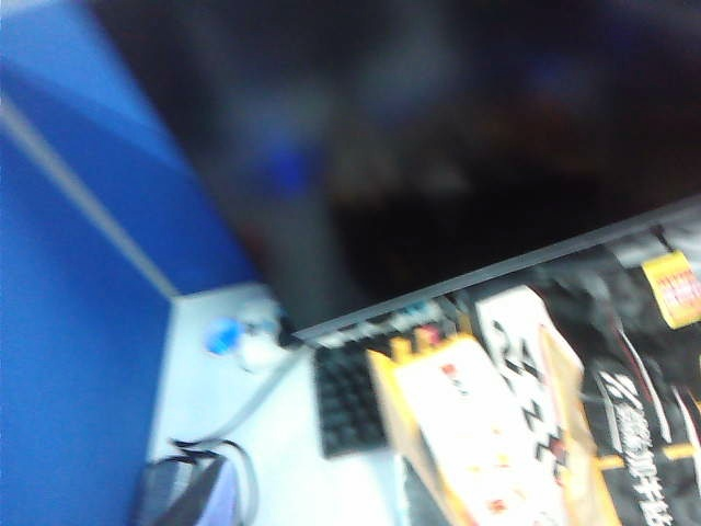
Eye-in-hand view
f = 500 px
Input: In terms of distance from the camera, does the point at column 21, row 321 exceed the point at column 87, row 259?
Output: No.
Input: Depth to the point at column 283, row 326, please. (in millimeters)
Output: 668 mm.
Input: How much further away from here is the point at column 330, row 339 than the point at column 42, row 124? (in millimeters)
Output: 116 mm.
Input: How far off is the point at column 443, row 301 from whoever took this picture? (in millimeters)
Output: 634 mm.
Input: How far does the point at column 654, row 391 lie from the point of view of this shot? (in millimeters)
Output: 414 mm.
